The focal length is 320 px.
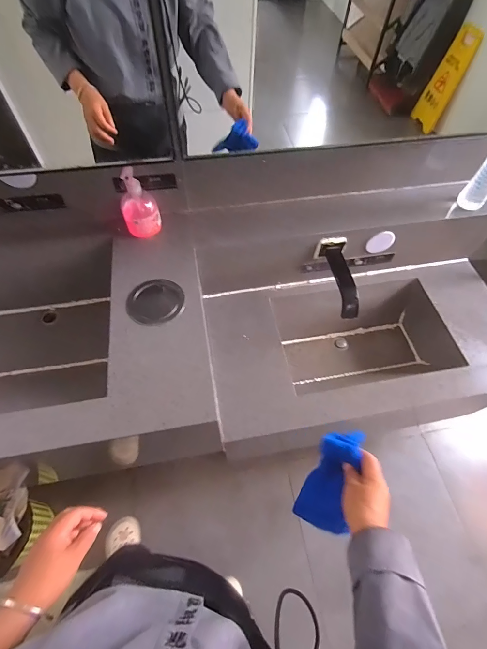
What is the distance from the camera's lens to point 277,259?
1001mm

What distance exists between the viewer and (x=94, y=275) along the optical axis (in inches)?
47.61

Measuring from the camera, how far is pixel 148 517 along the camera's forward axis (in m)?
1.19

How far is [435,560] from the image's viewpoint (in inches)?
45.75

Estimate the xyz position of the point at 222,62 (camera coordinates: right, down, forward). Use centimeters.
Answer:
(-6.3, -78.7, 97.3)

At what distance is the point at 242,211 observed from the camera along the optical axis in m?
0.88

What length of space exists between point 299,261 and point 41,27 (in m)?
0.91

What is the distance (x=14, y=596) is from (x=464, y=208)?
1.19 meters

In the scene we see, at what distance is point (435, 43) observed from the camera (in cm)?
196.7

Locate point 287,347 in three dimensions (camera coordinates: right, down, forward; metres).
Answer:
(0.150, 0.080, 1.107)

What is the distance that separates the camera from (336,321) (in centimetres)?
109.3

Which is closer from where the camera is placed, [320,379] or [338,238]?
[338,238]

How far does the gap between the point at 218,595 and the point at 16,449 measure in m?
0.44

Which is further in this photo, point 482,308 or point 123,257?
point 482,308

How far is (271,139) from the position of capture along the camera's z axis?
7.769 ft

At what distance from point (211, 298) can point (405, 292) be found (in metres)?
0.62

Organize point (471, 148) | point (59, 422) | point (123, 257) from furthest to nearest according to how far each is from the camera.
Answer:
point (471, 148) → point (123, 257) → point (59, 422)

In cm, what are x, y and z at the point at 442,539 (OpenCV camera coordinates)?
(72.1, 78.2, 117.5)

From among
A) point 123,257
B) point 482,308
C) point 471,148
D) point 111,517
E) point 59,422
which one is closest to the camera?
point 59,422

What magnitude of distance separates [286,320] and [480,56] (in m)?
2.06

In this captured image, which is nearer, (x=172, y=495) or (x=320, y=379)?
(x=320, y=379)

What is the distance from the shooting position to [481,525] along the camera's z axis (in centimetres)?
110.6

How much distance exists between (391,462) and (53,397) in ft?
4.29
